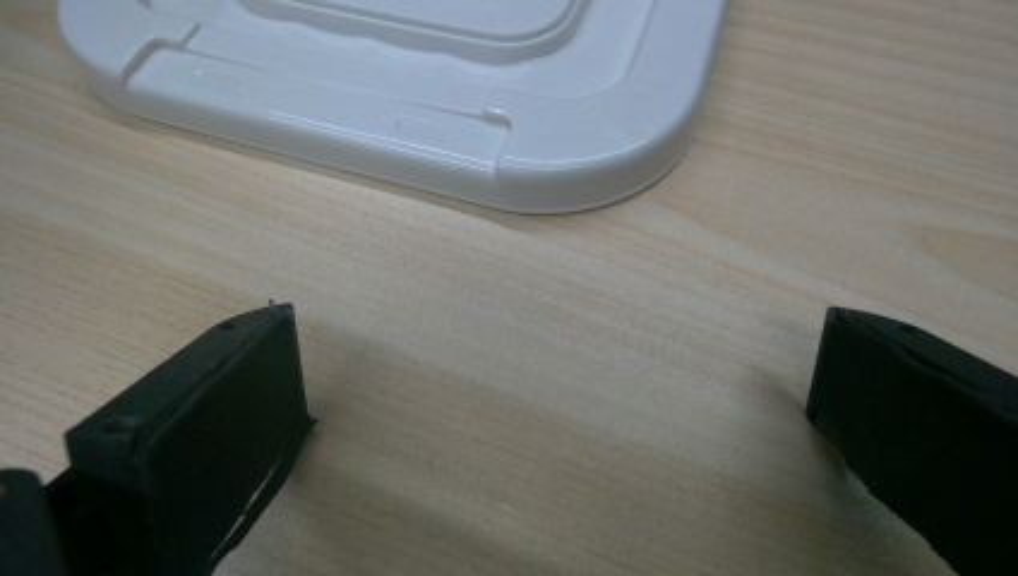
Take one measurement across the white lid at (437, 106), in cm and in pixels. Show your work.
True size ≈ 13.9 cm
Opposite edges: (121, 106), (697, 106)
Apparent size = 697 − 121 = 576 px
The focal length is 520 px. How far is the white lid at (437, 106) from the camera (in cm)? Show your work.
Depth = focal length × true size ÷ apparent size = 520 × 13.9 ÷ 576 = 12.5 cm
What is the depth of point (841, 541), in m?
0.087
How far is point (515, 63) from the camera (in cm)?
13.0
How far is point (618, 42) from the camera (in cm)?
13.3
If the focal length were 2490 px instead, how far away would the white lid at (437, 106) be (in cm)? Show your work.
Depth = focal length × true size ÷ apparent size = 2490 × 13.9 ÷ 576 = 60.1 cm
